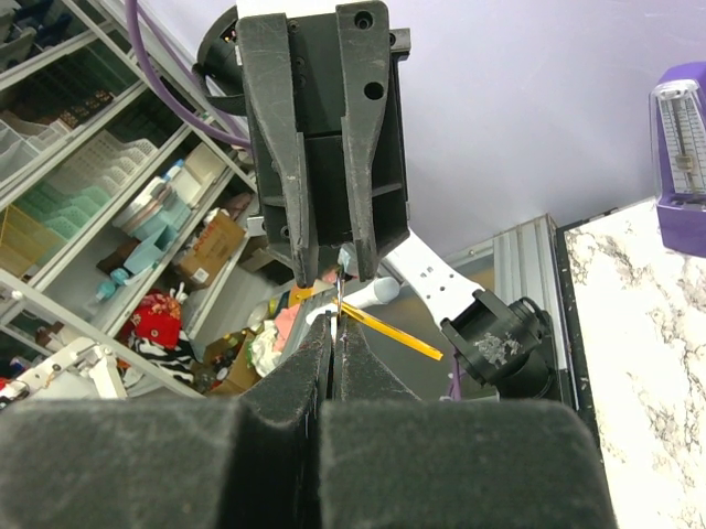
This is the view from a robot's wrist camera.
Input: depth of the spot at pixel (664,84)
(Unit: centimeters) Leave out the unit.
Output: 40
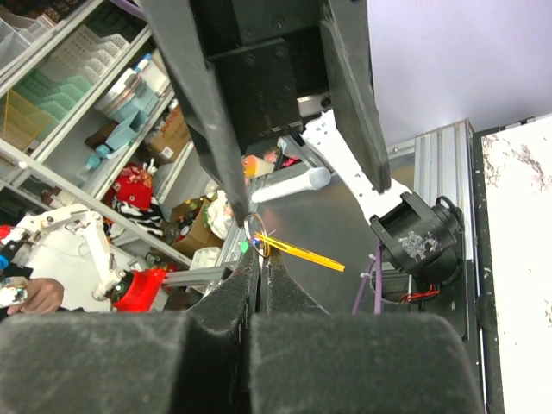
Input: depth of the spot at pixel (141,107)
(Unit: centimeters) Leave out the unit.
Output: 202
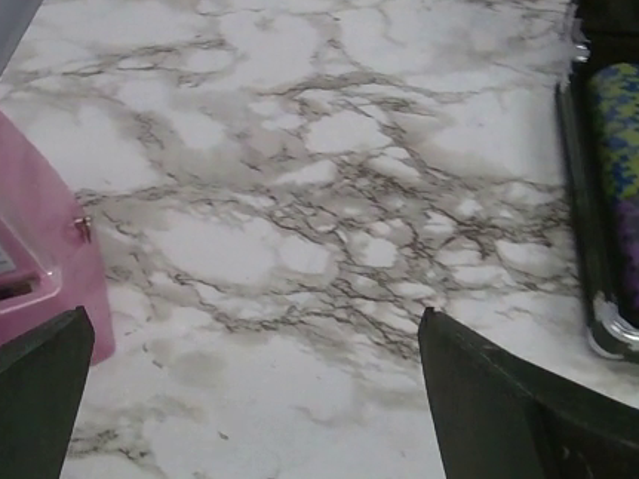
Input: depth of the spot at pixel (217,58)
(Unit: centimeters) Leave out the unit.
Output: 45
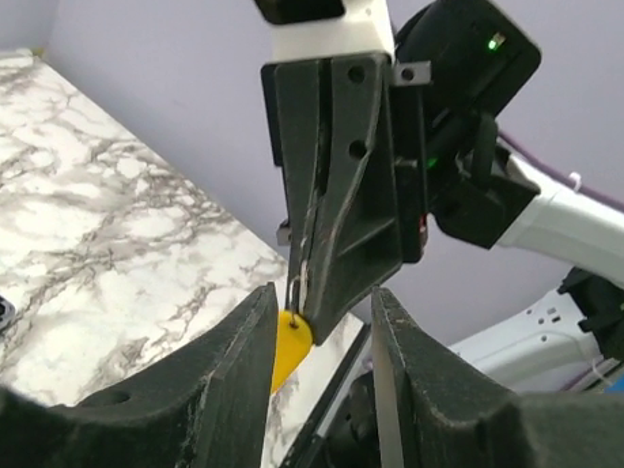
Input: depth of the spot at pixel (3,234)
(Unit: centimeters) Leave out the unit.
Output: 63
